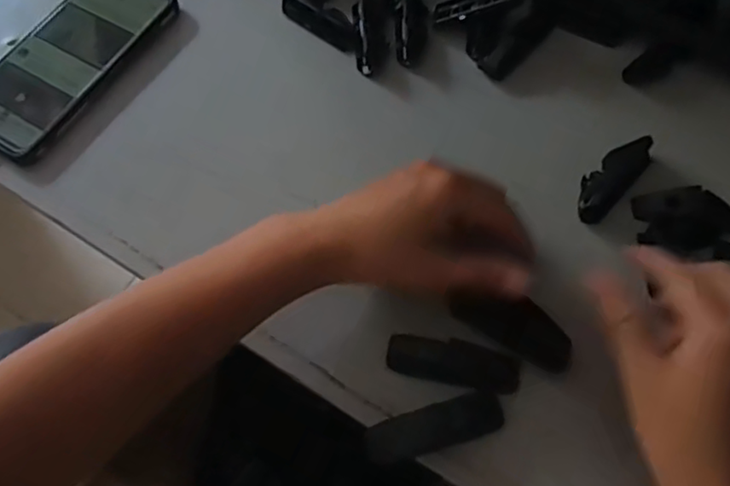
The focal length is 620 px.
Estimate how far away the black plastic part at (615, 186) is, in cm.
40.6
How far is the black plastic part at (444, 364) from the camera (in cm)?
35.5
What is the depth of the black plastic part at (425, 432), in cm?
33.9
